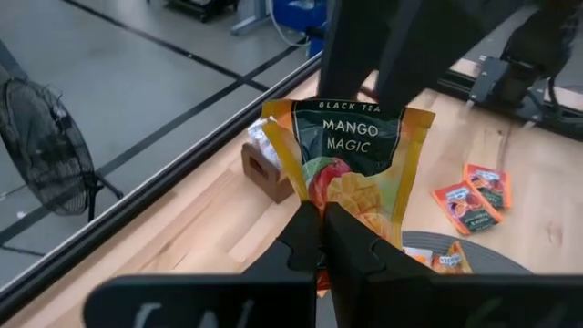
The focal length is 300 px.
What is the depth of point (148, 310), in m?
0.04
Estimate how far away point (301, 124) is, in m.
0.11
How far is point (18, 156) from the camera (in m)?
1.17
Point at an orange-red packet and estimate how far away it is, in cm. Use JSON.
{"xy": [472, 215], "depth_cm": 40.4}
